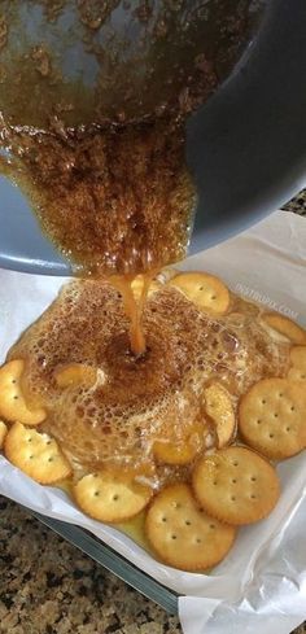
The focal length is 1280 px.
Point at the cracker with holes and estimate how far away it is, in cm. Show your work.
Location: (186, 530)
Edge pixels: (153, 501), (218, 562)
Apparent span = √((218 − 153)² + (562 − 501)²) = 89 px
Physical span ≈ 4.6 cm
Distance from the camera = focal length × physical span / apparent span = 1280 × 4.6 / 89 = 66.2 cm
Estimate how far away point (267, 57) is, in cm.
63.6
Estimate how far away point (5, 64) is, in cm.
65.0
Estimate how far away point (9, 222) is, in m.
0.627
